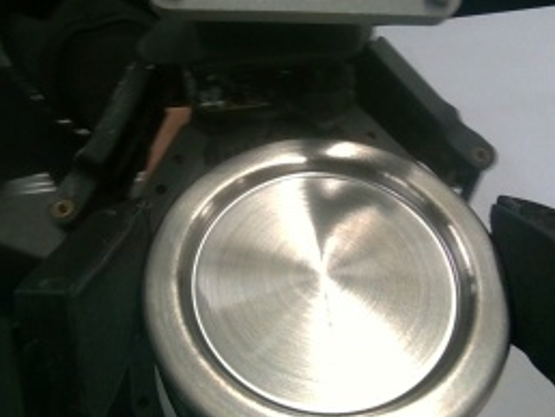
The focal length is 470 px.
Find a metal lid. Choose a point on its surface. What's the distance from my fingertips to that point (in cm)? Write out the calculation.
Where the fingertips would meet: pixel (315, 226), depth ≈ 11.2 cm
Metal lid: pixel (328, 317), depth ≈ 7.9 cm
Ahead = object depth - fingertip depth = 7.9 - 11.2 = -3.3 cm
Right of the fingertips ≈ -0.1 cm
Down from the fingertips ≈ 1.3 cm
Straight-line distance = √(ahead² + right² + down²) = √((-3.3)² + (-0.1)² + 1.3²) = 3.5 cm
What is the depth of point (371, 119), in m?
0.14
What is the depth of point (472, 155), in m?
0.14
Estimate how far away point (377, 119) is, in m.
0.15
